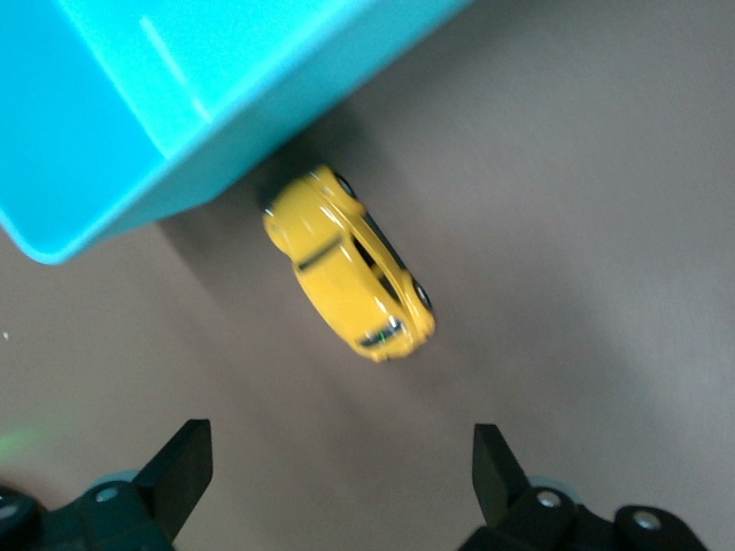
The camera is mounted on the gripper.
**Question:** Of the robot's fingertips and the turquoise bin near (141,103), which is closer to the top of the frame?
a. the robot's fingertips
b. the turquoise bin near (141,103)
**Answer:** b.

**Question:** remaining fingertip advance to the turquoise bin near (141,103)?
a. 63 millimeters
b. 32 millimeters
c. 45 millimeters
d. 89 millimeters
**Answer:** d.

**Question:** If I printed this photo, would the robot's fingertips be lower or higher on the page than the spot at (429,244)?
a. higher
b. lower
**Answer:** b.

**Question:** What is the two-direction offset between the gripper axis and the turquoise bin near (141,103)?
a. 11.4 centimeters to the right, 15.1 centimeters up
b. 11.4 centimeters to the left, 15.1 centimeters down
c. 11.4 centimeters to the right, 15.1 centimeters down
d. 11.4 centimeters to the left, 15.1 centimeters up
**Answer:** d.

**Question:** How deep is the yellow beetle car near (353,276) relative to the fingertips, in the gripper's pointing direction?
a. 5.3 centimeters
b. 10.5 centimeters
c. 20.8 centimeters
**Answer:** a.

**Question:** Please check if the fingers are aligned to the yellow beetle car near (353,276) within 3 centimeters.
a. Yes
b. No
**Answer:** b.

